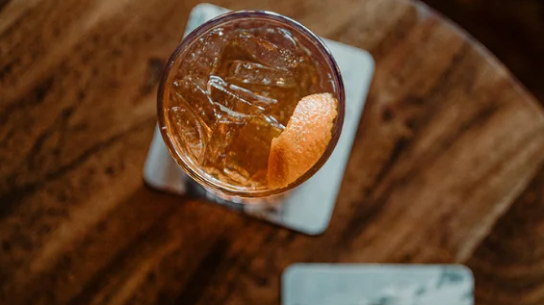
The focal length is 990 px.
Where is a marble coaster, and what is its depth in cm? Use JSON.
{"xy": [307, 194], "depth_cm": 49.7}
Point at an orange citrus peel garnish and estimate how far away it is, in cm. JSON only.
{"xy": [301, 139], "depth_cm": 44.3}
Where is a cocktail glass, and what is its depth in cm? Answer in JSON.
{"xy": [243, 99], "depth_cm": 45.7}
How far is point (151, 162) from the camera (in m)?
0.496
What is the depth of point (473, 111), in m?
0.504
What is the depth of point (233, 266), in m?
0.499
